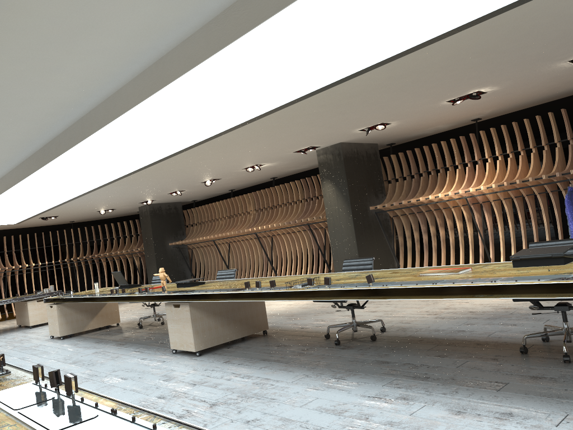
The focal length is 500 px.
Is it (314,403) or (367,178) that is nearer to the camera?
(314,403)

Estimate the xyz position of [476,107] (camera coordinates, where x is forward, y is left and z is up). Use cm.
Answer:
(774, -296, 154)

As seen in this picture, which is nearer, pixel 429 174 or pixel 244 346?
pixel 244 346

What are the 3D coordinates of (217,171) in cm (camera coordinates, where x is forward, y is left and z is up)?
(1031, 144, 72)

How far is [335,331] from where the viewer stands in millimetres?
6046

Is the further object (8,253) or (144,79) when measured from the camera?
(8,253)

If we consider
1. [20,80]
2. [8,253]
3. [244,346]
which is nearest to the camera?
[20,80]

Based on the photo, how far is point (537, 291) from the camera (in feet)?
9.90

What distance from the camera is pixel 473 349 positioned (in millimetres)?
4361

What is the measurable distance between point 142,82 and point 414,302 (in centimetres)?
503

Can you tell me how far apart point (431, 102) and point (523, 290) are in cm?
432

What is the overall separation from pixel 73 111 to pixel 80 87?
2.35 feet

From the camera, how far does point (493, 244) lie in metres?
8.43

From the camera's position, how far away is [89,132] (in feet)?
16.6

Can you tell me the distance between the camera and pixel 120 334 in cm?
845

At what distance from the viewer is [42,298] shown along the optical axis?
12.1 meters

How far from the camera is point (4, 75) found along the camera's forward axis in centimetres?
383

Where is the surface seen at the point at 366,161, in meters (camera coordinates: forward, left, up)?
(9.45, -1.53, 0.86)

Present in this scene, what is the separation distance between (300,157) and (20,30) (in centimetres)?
720

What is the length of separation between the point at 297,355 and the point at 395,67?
3127 mm

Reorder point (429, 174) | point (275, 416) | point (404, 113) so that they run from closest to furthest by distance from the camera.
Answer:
point (275, 416), point (404, 113), point (429, 174)

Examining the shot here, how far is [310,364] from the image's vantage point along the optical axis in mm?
4665

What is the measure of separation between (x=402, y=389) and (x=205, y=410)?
1496 mm
